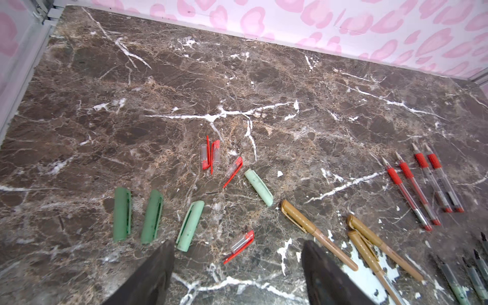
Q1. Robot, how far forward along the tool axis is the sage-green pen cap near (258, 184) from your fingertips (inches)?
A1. ~5.6 in

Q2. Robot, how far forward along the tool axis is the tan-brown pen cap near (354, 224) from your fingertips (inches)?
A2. ~5.0 in

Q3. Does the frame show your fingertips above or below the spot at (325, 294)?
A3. above

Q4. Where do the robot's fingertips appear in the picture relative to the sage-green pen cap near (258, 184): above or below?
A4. below

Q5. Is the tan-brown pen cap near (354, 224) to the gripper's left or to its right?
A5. right

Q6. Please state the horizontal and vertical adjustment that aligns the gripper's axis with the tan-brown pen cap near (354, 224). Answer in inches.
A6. right 7.2 in; down 4.9 in

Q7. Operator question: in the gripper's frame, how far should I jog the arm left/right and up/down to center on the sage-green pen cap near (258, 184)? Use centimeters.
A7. right 2.9 cm; down 6.7 cm

